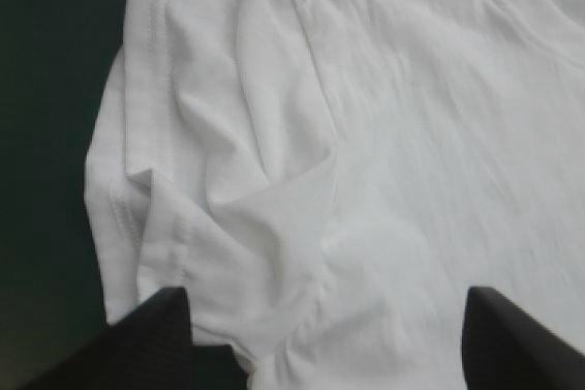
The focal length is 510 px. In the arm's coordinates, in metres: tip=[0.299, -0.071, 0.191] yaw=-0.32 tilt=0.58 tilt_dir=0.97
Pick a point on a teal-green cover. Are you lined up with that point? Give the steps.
Teal-green cover: pixel (52, 121)
Going straight down, the gripper lands at: (290, 309)
Error right in the picture ≈ -0.102 m
Error up in the picture ≈ 0.085 m
Picture right, in the arm's axes = (cos(yaw), sin(yaw)) = (cos(-0.32), sin(-0.32)) = (0.949, -0.315)
Picture up, in the arm's axes = (-sin(yaw), cos(yaw)) = (0.315, 0.949)
Move = error right × picture right + error up × picture up = -0.102 × (0.949, -0.315) + 0.085 × (0.315, 0.949) = (-0.070, 0.113) m
New position = tip + move = (0.299, -0.071) + (-0.070, 0.113) = (0.229, 0.042) m
Length of the move = √((-0.070)² + 0.113²) = 0.133 m
Lined up (within 0.02 m)? 0.133 ≥ 0.02, so no
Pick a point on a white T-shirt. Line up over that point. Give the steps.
White T-shirt: pixel (444, 142)
Going straight down, the gripper lands at: (290, 309)
Error right in the picture ≈ 0.080 m
Error up in the picture ≈ 0.078 m
Picture right, in the arm's axes = (cos(yaw), sin(yaw)) = (cos(-0.32), sin(-0.32)) = (0.949, -0.315)
Picture up, in the arm's axes = (-sin(yaw), cos(yaw)) = (0.315, 0.949)
Move = error right × picture right + error up × picture up = 0.080 × (0.949, -0.315) + 0.078 × (0.315, 0.949) = (0.100, 0.049) m
New position = tip + move = (0.299, -0.071) + (0.100, 0.049) = (0.399, -0.022) m
Length of the move = √(0.100² + 0.049²) = 0.111 m
Lined up to begin with (within 0.02 m)? 0.111 ≥ 0.02, so no
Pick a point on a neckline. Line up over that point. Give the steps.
Neckline: pixel (558, 28)
Going straight down, the gripper lands at: (290, 309)
Error right in the picture ≈ 0.148 m
Error up in the picture ≈ 0.142 m
Picture right, in the arm's axes = (cos(yaw), sin(yaw)) = (cos(-0.32), sin(-0.32)) = (0.949, -0.315)
Picture up, in the arm's axes = (-sin(yaw), cos(yaw)) = (0.315, 0.949)
Move = error right × picture right + error up × picture up = 0.148 × (0.949, -0.315) + 0.142 × (0.315, 0.949) = (0.185, 0.088) m
New position = tip + move = (0.299, -0.071) + (0.185, 0.088) = (0.484, 0.017) m
Length of the move = √(0.185² + 0.088²) = 0.205 m
Lined up to begin with (within 0.02 m)? 0.205 ≥ 0.02, so no
